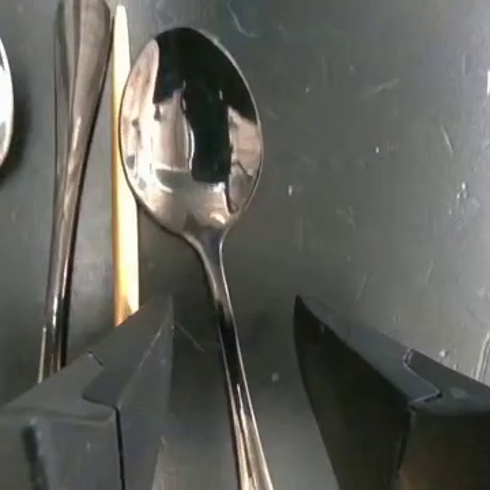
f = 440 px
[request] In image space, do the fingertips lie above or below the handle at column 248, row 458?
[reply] Above
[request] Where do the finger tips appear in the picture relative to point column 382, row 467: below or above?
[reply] Above
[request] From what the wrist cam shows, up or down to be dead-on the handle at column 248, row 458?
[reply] Down
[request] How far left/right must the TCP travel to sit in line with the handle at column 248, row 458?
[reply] 0.2 centimeters right
